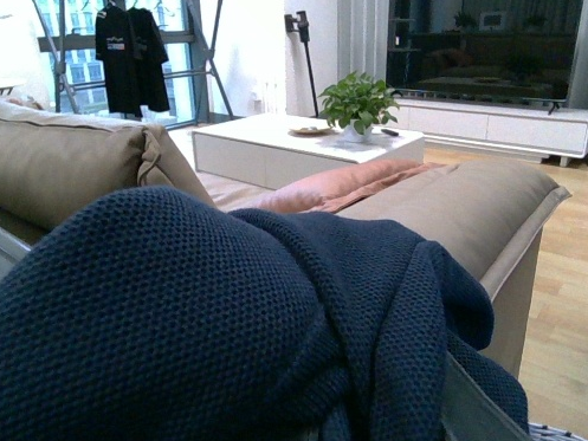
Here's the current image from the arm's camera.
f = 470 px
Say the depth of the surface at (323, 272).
The camera is 0.073 m from the surface at (323, 272).
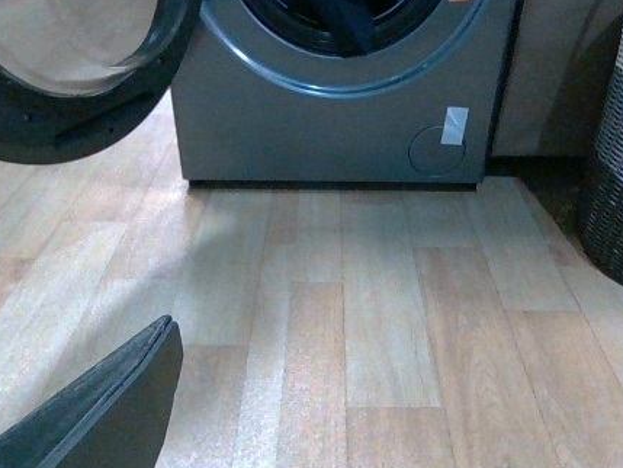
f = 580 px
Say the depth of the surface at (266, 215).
The camera is 1.109 m from the surface at (266, 215).
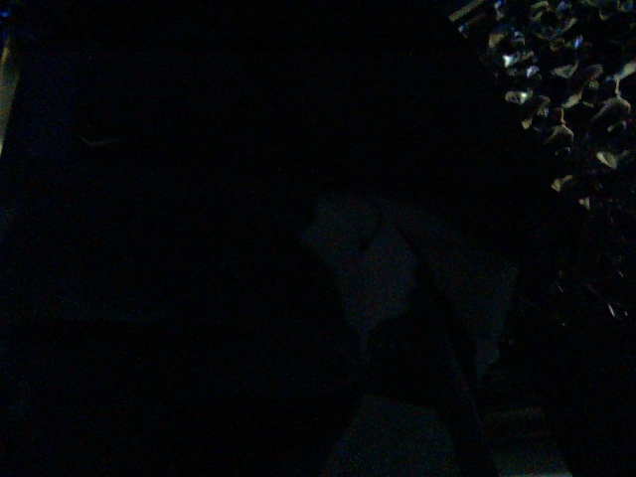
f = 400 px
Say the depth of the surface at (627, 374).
The camera is 0.070 m from the surface at (627, 374).
